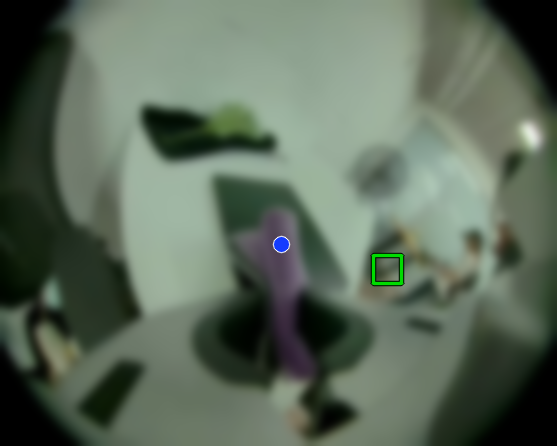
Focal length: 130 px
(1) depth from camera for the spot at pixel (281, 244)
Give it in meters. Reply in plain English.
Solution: Relative to the camera, the spot at pixel (281, 244) sits at a depth of 0.090m.
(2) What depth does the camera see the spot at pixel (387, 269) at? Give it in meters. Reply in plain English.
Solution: By my estimate, the spot at pixel (387, 269) is 1.717m from the camera.
